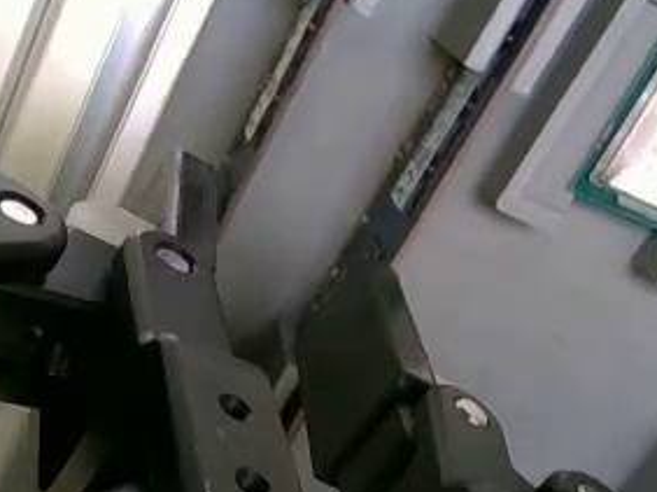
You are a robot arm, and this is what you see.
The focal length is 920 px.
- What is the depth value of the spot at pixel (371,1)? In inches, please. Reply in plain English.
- The spot at pixel (371,1) has a depth from the camera of 7in.
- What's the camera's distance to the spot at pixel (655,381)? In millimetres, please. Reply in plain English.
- The estimated depth of the spot at pixel (655,381) from the camera is 252mm.
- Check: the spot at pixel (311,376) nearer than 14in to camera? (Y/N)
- Y
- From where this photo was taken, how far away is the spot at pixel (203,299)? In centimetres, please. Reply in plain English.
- The camera sees the spot at pixel (203,299) at a depth of 11cm.
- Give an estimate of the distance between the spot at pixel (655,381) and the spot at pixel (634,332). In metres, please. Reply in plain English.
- The vector from the spot at pixel (655,381) to the spot at pixel (634,332) has a length of 0.02m.
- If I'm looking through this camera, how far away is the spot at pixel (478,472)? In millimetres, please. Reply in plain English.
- The distance from the camera to the spot at pixel (478,472) is 114mm.
